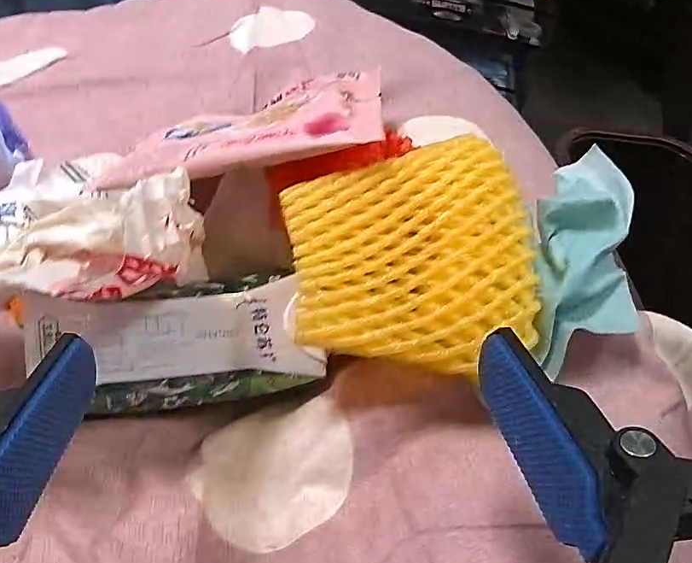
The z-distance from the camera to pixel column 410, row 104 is 30 centimetres.
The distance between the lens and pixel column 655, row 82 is 204 centimetres.
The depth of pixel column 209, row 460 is 18 centimetres.
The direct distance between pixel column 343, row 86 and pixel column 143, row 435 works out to 18 centimetres.
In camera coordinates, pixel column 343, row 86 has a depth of 23 centimetres.
